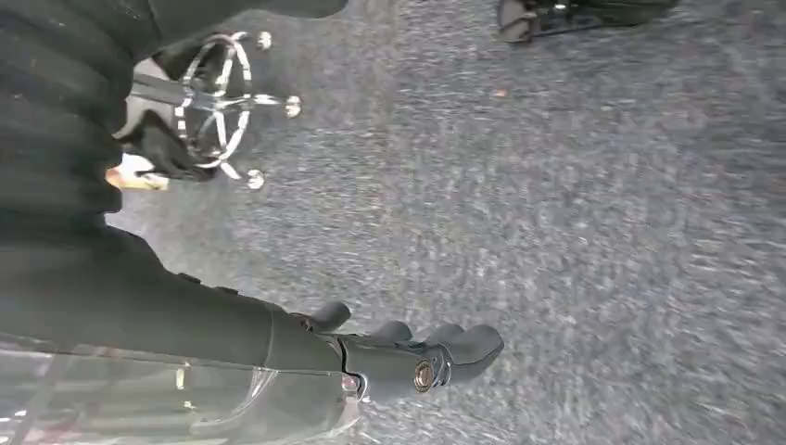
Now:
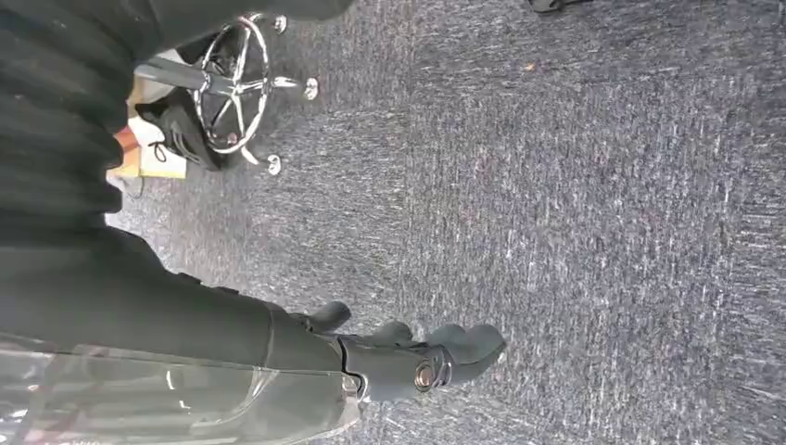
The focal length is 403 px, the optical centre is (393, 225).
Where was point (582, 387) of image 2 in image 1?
[549, 402]
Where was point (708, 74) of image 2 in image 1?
[662, 107]
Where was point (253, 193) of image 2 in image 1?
[234, 206]
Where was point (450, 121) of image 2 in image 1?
[426, 143]
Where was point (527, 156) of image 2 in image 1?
[498, 178]
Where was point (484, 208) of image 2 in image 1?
[457, 227]
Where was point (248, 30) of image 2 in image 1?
[231, 47]
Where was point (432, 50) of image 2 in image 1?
[409, 74]
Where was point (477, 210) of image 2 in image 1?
[451, 229]
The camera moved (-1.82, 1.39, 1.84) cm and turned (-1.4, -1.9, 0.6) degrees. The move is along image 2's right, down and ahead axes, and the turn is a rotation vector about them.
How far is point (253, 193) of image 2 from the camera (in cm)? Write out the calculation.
In image 1: (234, 206)
Lens distortion: small
With the camera's turn undone = (234, 206) rotated by (1.4, 1.9, -0.6) degrees = (249, 198)
Disparity in y = 198 - 193 = 5 px, too small to triangulate
Depth by eye ≈ 105.7 cm
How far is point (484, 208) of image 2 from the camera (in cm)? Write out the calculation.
In image 1: (457, 227)
Lens distortion: small
With the camera's turn undone = (457, 227) rotated by (1.4, 1.9, -0.6) degrees = (471, 216)
Disparity in x = 471 - 484 = -13 px
Pixels from centre = 471 - 393 = 78 px
Depth = (focal length · move right - pixels from centre · move ahead) / disparity = (403 · (-1.82) - 78 · 1.84) / (-13) = (-733.46 - 143.52) / (-13) = -876.98 / (-13) = 67.5 cm
